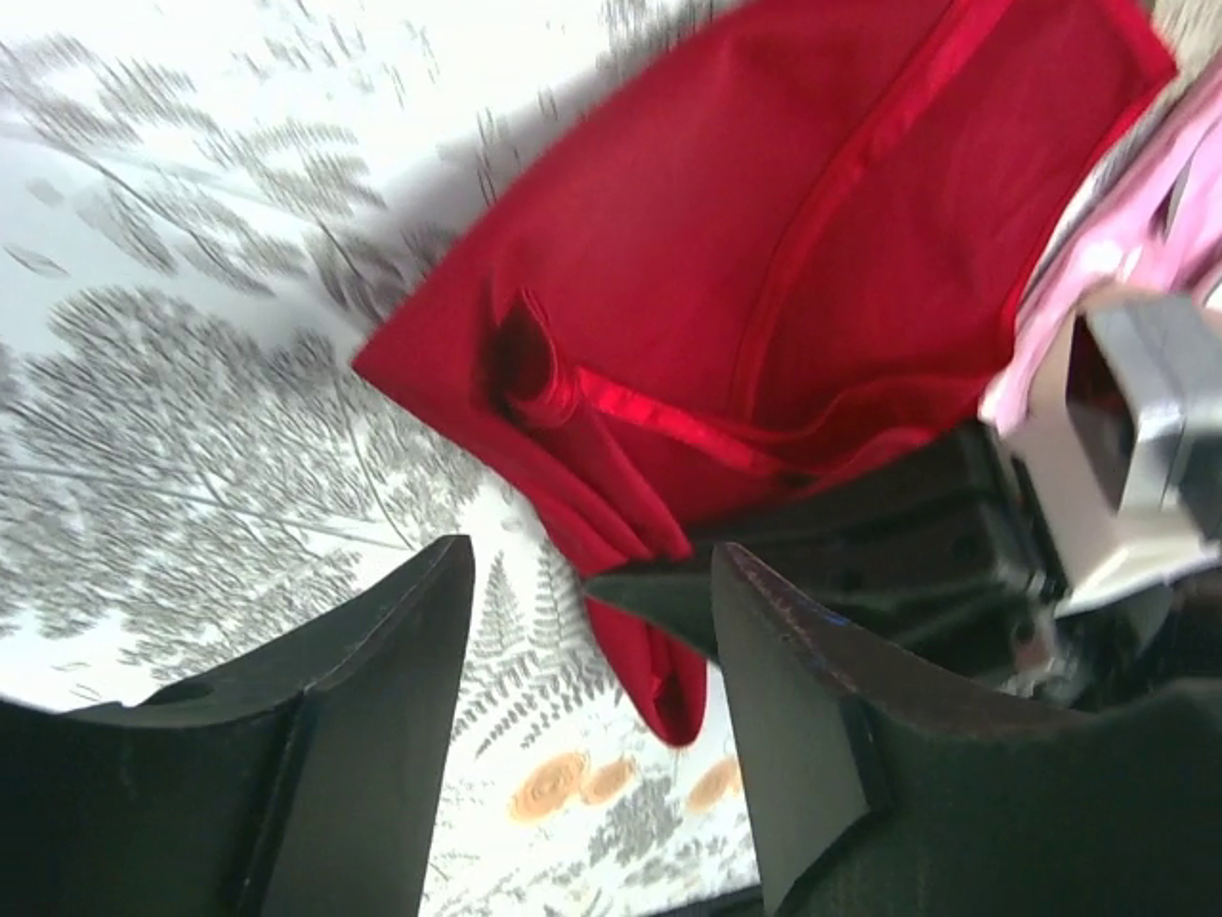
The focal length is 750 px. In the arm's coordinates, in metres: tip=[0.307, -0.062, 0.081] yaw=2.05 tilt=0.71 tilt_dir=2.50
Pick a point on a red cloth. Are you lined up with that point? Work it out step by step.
Red cloth: pixel (749, 287)
Going straight down, the gripper lands at: (462, 446)
Error right in the image ≈ 0.104 m
Error up in the image ≈ 0.015 m
Image right, in the arm's axes = (cos(yaw), sin(yaw)) = (cos(2.05), sin(2.05)) = (-0.461, 0.887)
Image up, in the arm's axes = (-sin(yaw), cos(yaw)) = (-0.887, -0.461)
Move = error right * image right + error up * image up = 0.104 * (-0.461, 0.887) + 0.015 * (-0.887, -0.461) = (-0.061, 0.085) m
Target = tip + move = (0.307, -0.062) + (-0.061, 0.085) = (0.246, 0.023) m
Distance to move = sqrt((-0.061)^2 + 0.085^2) = 0.105 m
Lined up (within 0.02 m)? 0.105 >= 0.02, so no
